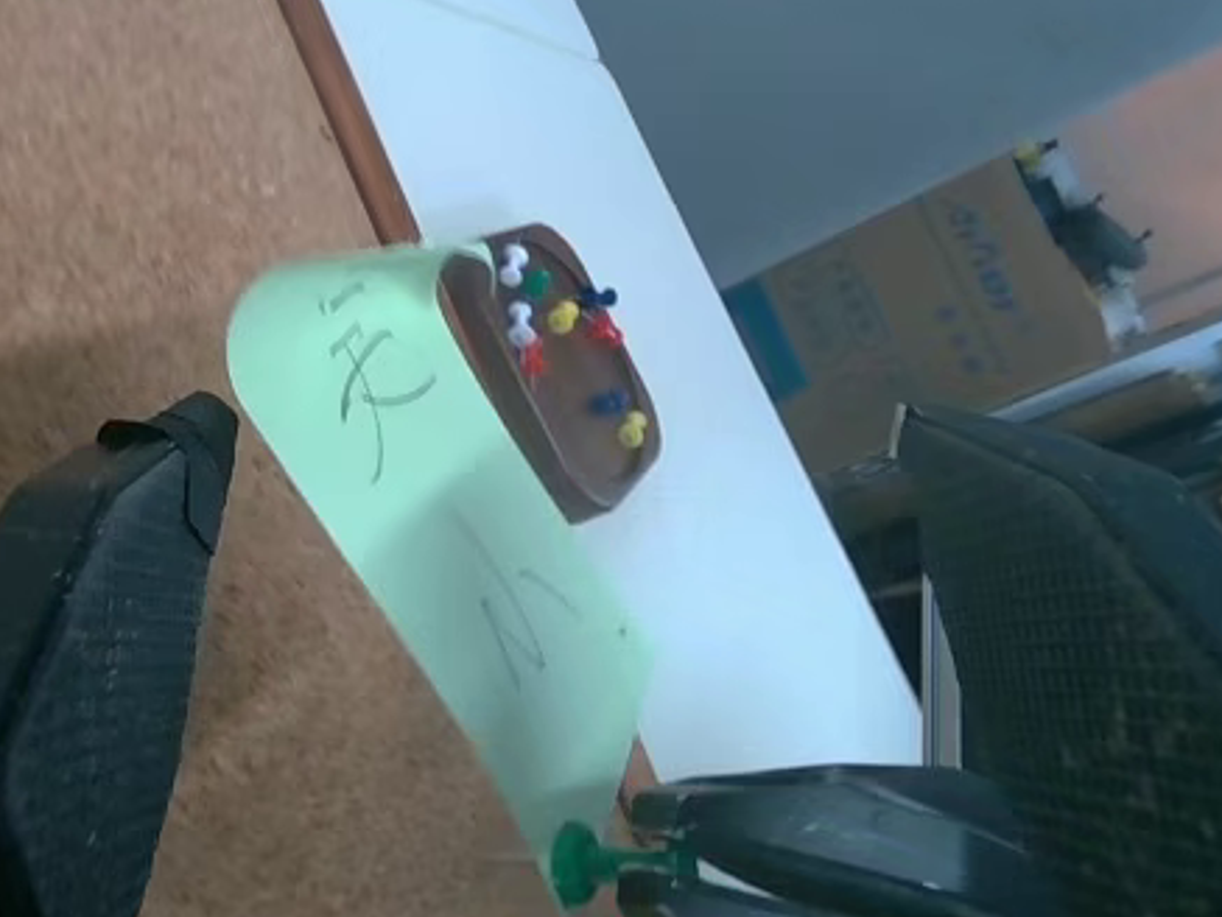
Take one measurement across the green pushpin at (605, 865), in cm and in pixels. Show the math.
Real span ~ 1.3 cm
Edge pixels: (552, 865), (694, 865)
Span in the image = 694 - 552 = 142 px
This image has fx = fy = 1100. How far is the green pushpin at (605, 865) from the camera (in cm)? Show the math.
Depth = focal length * real span / span in the image = 1100 * 1.3 / 142 = 10.1 cm
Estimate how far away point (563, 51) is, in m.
0.516
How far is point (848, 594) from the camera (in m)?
0.533
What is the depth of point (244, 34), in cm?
25.7
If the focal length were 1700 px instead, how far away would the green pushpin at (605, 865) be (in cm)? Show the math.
Depth = focal length * real span / span in the image = 1700 * 1.3 / 142 = 15.6 cm
